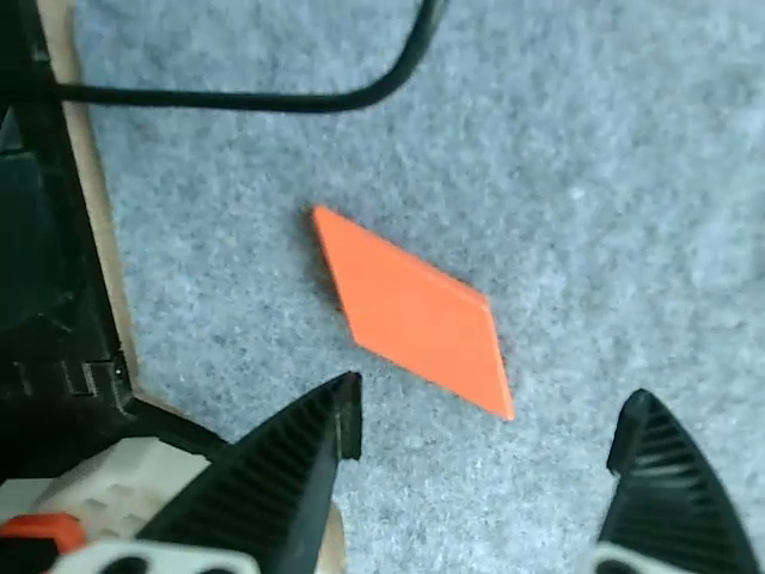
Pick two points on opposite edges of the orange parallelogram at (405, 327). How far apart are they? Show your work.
Physical size ≈ 2.5 cm
Opposite edges: (388, 359), (437, 270)
Size in the image = √((437 − 388)² + (359 − 270)²) = 102 px
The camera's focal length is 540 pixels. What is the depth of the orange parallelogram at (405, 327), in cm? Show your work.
Distance = focal length × physical size / size in the image = 540 × 2.5 / 102 = 13.2 cm
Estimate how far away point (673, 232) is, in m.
0.129
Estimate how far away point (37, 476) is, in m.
0.148
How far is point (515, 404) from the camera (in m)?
0.146
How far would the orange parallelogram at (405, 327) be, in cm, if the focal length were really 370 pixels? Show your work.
Distance = focal length × physical size / size in the image = 370 × 2.5 / 102 = 9.1 cm
